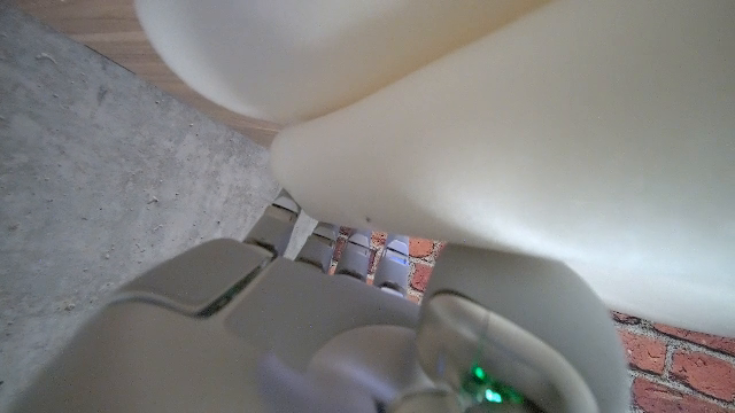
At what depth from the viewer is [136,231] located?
34.8 cm

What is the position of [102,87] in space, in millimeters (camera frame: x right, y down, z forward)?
(-306, -134, 289)

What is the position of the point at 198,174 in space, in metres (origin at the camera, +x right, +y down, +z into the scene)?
(-0.278, -0.060, 0.408)

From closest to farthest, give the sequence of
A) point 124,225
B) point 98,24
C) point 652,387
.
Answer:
point 98,24 < point 124,225 < point 652,387

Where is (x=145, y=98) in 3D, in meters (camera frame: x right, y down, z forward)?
(-0.290, -0.139, 0.326)

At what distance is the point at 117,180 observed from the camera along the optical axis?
31.9 cm

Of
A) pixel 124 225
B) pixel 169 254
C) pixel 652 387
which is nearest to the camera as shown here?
pixel 124 225

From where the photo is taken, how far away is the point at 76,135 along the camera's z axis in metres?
0.279

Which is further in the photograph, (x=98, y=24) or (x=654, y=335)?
(x=654, y=335)

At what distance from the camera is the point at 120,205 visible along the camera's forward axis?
326 mm

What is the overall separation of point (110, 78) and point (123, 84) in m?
0.011

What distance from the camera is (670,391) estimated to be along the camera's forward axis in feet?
1.478

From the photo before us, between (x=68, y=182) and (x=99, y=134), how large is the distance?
0.058m

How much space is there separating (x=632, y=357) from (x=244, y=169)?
2.600 ft

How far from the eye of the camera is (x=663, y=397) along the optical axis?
45.2 cm

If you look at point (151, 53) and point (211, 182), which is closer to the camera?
point (151, 53)

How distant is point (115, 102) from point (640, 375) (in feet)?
2.951

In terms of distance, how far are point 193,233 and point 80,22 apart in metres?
0.274

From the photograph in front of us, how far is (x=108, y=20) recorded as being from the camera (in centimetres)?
20.6

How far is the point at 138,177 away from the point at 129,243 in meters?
0.084

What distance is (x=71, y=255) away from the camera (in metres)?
0.295

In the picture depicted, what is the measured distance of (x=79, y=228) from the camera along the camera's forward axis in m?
0.297

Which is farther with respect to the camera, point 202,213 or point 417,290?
point 417,290
